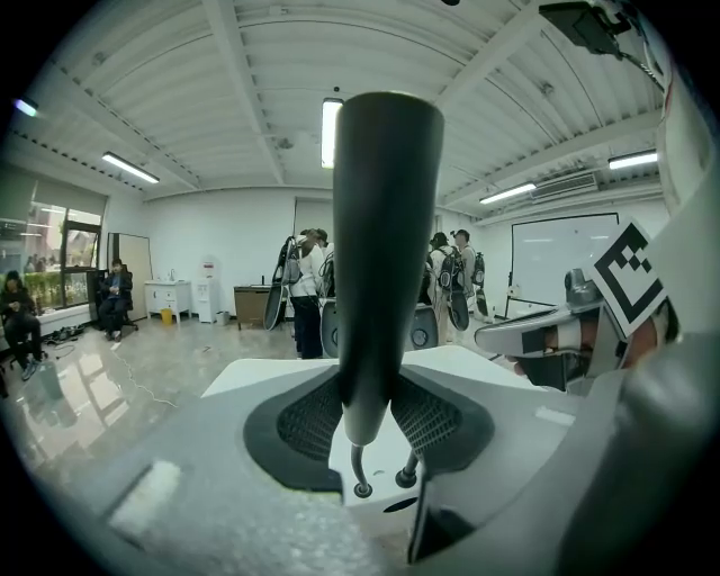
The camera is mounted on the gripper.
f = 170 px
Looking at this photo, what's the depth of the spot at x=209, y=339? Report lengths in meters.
1.926 meters
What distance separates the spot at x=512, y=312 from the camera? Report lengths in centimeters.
300.2 centimeters
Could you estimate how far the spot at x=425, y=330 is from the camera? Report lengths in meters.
1.470 meters
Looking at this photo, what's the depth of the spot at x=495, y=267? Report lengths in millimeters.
3735 millimeters
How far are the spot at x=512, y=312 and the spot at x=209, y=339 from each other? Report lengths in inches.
221.7 inches
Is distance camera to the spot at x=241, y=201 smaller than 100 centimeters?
no
